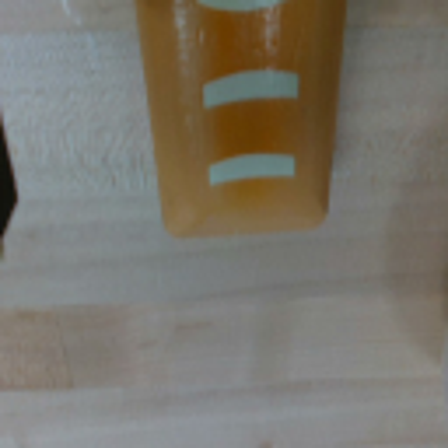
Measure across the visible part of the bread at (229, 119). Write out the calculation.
Real size ≈ 4.2 cm
Edges: (152, 119), (334, 119)
Apparent size = 334 - 152 = 182 px
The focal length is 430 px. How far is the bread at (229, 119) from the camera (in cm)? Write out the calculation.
Distance from the camera = focal length · real size / apparent size = 430 · 4.2 / 182 = 9.9 cm
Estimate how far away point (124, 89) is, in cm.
11.6
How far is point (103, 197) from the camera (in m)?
0.131
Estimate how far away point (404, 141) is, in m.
0.125
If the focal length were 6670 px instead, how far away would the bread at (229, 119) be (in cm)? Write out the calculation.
Distance from the camera = focal length · real size / apparent size = 6670 · 4.2 / 182 = 153.9 cm
